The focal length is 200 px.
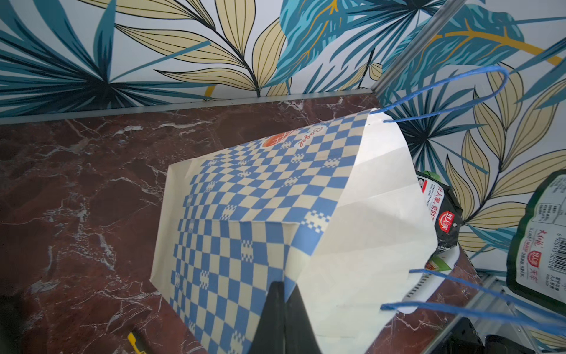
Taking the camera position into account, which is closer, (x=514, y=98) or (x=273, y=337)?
(x=273, y=337)

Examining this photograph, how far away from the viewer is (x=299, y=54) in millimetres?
543

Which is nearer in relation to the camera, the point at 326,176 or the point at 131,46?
the point at 326,176

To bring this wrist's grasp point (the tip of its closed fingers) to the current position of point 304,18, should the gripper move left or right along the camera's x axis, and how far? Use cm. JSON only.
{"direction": "right", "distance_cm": 5.2}

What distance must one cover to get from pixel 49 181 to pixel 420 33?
102.8 cm

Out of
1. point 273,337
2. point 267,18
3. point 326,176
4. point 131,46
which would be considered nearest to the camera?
point 273,337

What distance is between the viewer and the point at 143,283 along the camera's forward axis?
13.66 inches

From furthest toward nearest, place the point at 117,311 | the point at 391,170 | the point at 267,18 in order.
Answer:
the point at 267,18 > the point at 117,311 > the point at 391,170

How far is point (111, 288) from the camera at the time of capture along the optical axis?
331mm

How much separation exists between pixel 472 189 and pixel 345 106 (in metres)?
0.48

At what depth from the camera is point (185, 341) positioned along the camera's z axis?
337mm

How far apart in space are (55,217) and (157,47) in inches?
13.35

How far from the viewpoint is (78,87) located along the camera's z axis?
38.9 cm

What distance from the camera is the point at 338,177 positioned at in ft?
0.42

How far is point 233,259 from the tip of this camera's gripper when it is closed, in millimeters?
46

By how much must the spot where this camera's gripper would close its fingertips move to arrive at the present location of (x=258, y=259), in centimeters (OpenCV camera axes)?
(-1.4, -0.6, 1.7)

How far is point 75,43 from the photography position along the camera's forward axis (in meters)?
0.33

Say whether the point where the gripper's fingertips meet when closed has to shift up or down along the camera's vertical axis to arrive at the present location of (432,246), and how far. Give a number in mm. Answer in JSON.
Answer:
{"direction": "down", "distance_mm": 44}

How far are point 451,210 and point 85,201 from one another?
784 millimetres

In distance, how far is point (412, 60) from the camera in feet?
2.34

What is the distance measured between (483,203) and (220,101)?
0.86 metres

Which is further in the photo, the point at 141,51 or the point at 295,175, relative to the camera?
the point at 141,51

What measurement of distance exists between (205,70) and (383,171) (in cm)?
44.6

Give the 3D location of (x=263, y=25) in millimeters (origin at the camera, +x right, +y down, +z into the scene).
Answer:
(-41, -308, 433)

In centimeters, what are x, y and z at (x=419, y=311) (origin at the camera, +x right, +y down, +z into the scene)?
(35.0, 32.4, 50.6)

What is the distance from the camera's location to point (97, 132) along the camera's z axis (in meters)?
0.41

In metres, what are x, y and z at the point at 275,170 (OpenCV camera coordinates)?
(-0.006, -0.005, 0.173)
